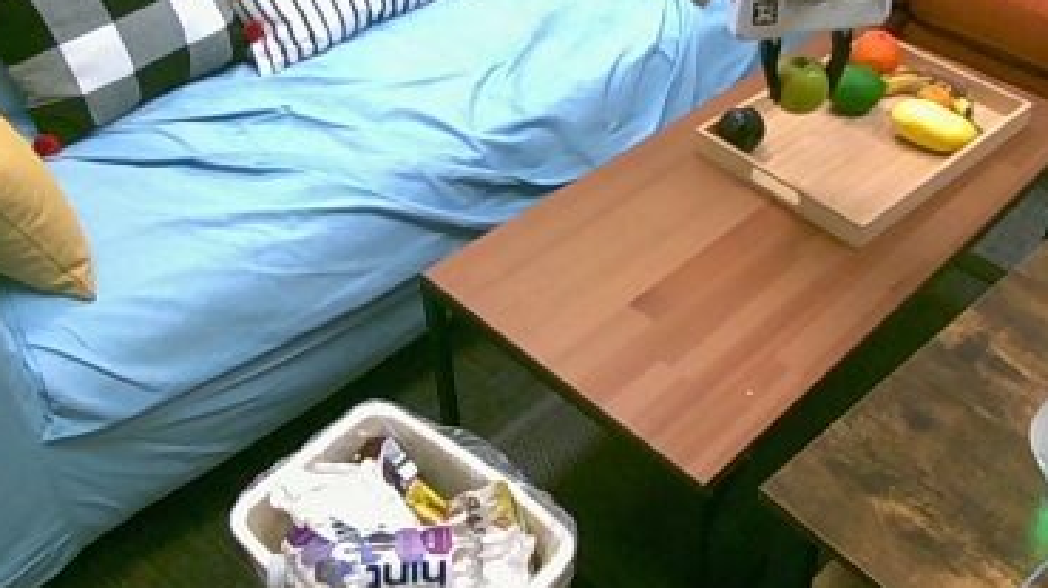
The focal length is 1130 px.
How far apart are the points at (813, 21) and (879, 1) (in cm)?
8.4
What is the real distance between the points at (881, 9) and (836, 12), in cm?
5.9
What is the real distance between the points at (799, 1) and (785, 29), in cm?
3.8
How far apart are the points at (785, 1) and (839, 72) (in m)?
0.13
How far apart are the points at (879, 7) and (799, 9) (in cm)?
10.2
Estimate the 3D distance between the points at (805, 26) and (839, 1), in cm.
5.0
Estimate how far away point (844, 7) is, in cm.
135.5
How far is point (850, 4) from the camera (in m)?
1.35
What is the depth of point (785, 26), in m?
1.35
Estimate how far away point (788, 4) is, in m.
1.34
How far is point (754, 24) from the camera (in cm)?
133.7
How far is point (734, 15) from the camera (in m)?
1.34
